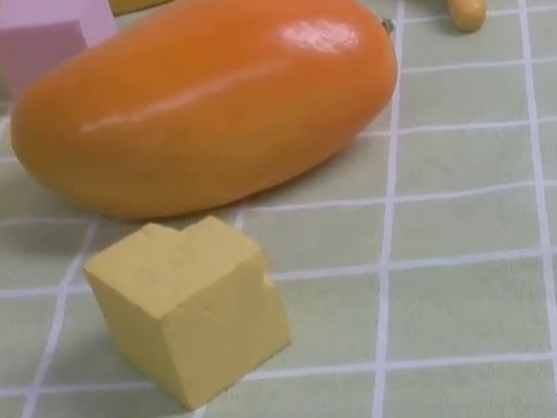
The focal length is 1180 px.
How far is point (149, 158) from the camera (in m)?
0.361
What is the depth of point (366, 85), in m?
0.382
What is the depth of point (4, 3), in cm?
43.2
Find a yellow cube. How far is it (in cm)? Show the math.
Pixel: (189, 302)
Edge pixels: (148, 226), (236, 381)
Size in pixels = sqrt((236 - 148)**2 + (381 - 226)**2) = 178 px
Actual size ~ 4.9 cm
Depth = focal length * actual size / size in pixels = 1180 * 4.9 / 178 = 32.5 cm
